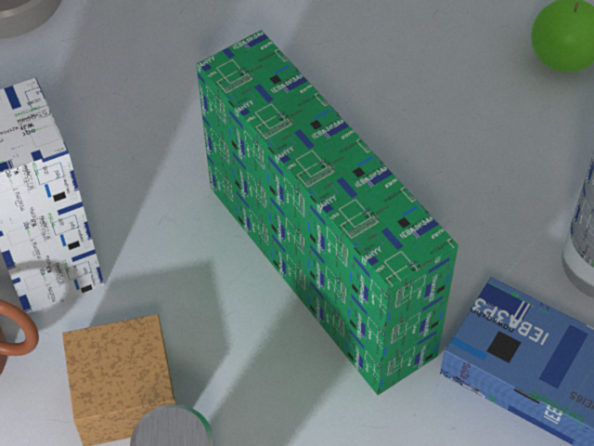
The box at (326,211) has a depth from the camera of 0.846 metres.
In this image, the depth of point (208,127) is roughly 0.974 metres.
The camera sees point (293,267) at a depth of 0.965 metres.
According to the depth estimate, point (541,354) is 0.922 metres from the camera.
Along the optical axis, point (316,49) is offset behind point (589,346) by 0.215 metres.
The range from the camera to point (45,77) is 1.125 metres.
